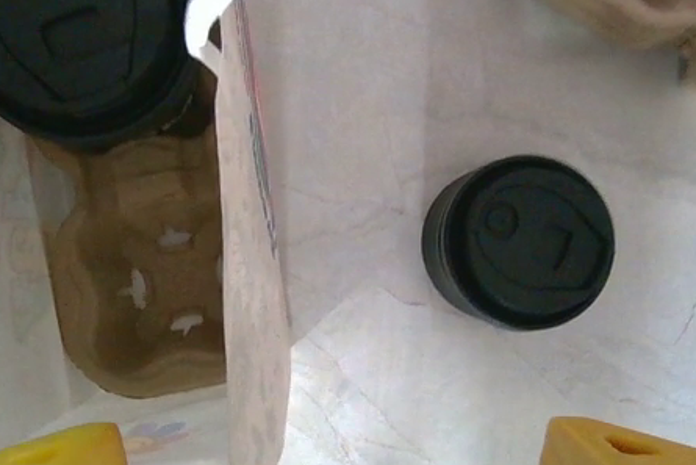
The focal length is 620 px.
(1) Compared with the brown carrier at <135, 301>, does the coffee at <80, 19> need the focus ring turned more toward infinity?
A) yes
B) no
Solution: B)
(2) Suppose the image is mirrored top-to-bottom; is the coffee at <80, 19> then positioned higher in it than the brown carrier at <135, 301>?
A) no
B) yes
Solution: A)
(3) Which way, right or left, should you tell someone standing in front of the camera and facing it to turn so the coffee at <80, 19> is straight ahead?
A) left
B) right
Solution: B)
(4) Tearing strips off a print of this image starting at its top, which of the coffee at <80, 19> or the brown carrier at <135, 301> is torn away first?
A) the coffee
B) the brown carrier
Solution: A)
